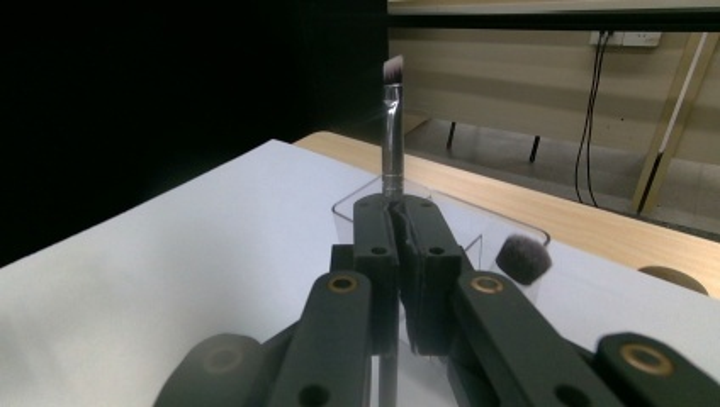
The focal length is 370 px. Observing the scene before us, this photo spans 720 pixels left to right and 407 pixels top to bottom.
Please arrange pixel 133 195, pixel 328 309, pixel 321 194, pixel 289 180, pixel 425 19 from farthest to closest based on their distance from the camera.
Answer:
pixel 425 19
pixel 133 195
pixel 289 180
pixel 321 194
pixel 328 309

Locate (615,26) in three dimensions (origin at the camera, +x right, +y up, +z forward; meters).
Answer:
(0.552, 0.382, 0.784)

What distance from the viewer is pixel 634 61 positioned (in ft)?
3.64

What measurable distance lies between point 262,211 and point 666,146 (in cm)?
133.5

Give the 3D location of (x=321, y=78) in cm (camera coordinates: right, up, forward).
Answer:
(-11.5, 39.3, 115.7)

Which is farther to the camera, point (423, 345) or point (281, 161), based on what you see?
point (281, 161)

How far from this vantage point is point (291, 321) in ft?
0.99

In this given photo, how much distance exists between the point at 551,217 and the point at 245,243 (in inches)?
13.14

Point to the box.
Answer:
(500, 233)

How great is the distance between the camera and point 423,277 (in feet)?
0.25

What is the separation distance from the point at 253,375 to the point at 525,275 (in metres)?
0.14

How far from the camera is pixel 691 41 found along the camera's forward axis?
1.01m

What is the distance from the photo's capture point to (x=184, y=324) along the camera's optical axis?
0.31m

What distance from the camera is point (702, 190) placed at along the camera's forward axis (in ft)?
4.66

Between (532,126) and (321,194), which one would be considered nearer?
(321,194)

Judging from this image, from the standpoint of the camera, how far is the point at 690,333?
250 mm

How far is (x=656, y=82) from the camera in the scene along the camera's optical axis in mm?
1105

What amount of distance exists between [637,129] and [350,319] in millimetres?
1484
